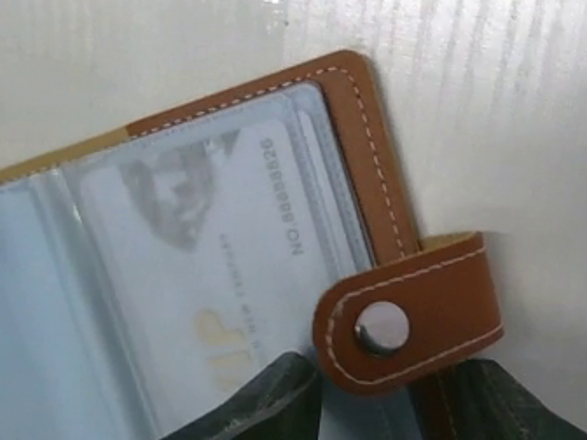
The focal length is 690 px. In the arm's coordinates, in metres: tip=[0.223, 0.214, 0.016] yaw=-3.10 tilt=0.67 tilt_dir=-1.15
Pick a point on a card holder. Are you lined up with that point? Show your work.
Card holder: at (55, 281)
Spot straight below the gripper: (386, 370)
Gap right in the picture ~ -0.090 m
Gap up in the picture ~ 0.013 m
Picture right, in the arm's axes = (cos(yaw), sin(yaw)) = (cos(-3.10), sin(-3.10)) = (-0.999, -0.042)
Picture up, in the arm's axes = (-sin(yaw), cos(yaw)) = (0.042, -0.999)
Move = gap right * picture right + gap up * picture up = -0.090 * (-0.999, -0.042) + 0.013 * (0.042, -0.999) = (0.090, -0.009) m
Target = tip + move = (0.223, 0.214) + (0.090, -0.009) = (0.313, 0.205) m
Length of the move = sqrt(0.090**2 + (-0.009)**2) = 0.090 m
Lined up (within 0.02 m)? 0.090 >= 0.02, so no
